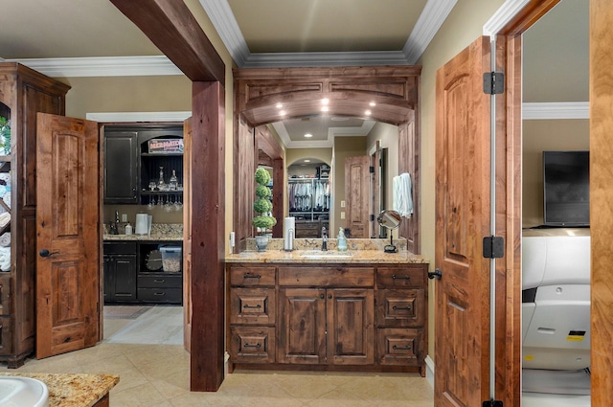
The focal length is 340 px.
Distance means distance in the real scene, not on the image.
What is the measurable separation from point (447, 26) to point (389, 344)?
2407mm

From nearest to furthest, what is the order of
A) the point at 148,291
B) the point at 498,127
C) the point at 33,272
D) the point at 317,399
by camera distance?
the point at 498,127
the point at 317,399
the point at 33,272
the point at 148,291

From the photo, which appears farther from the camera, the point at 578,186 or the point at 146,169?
the point at 146,169

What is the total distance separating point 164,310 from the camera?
14.4 feet

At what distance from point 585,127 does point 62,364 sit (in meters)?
5.44

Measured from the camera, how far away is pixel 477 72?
1.72 m

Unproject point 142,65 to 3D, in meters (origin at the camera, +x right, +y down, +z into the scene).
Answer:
(-1.64, -1.38, 3.43)

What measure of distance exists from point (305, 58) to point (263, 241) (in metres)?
1.73

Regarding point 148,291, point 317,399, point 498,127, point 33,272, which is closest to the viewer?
point 498,127

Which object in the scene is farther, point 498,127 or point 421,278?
point 421,278

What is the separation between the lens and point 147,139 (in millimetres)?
4652

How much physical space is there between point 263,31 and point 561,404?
347 centimetres

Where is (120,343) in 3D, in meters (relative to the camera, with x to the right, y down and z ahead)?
(-1.85, 1.39, 3.40)

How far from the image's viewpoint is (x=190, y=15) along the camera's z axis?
1979 mm

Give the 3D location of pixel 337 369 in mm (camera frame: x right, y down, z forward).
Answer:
(255, 1359, 2814)

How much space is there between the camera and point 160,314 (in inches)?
167

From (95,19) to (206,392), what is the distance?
2.97 m

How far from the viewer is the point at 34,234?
305cm

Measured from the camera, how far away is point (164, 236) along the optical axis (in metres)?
4.65

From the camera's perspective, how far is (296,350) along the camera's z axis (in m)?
2.76

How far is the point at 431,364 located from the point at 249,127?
261 cm

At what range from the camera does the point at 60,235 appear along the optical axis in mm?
3100

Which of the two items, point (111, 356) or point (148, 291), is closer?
point (111, 356)
